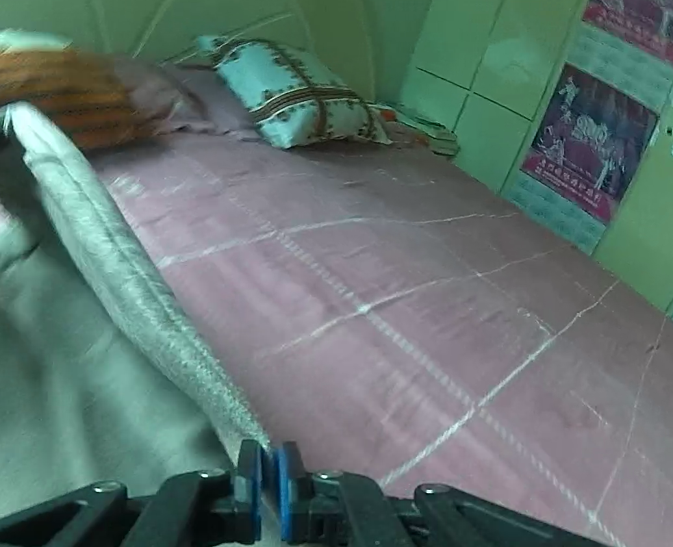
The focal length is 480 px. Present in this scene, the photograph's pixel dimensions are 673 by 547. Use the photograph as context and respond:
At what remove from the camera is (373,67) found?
1.73 metres

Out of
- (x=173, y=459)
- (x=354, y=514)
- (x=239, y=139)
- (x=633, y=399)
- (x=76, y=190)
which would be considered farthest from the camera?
(x=239, y=139)

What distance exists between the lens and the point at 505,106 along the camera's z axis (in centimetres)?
169.9

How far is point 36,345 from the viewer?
0.978 feet

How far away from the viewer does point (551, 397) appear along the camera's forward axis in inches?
20.77

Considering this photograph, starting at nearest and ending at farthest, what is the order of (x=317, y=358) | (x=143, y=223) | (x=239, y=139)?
(x=317, y=358) → (x=143, y=223) → (x=239, y=139)

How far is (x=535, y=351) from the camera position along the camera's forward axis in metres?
0.60

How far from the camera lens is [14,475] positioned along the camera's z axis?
22.3cm

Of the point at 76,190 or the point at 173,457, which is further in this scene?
the point at 173,457

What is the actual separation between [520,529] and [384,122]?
1237 millimetres

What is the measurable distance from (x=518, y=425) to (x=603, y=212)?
4.383 ft

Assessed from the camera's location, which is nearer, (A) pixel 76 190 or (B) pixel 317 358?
(A) pixel 76 190

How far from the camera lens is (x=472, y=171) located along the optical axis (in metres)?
1.82

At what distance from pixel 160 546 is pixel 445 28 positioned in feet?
6.83

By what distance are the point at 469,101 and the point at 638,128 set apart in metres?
0.67

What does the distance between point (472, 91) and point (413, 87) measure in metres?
0.27

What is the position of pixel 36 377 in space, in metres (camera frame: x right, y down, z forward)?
(-0.203, 0.066, 0.280)

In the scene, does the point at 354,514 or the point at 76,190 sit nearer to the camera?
the point at 354,514

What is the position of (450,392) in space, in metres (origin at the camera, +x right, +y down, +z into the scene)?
(0.115, 0.115, 0.467)

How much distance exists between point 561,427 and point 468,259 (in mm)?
339

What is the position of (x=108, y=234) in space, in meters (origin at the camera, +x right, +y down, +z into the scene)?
(-0.097, -0.019, 0.194)

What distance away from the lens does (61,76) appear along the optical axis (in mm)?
592

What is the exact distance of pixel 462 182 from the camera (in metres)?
1.21
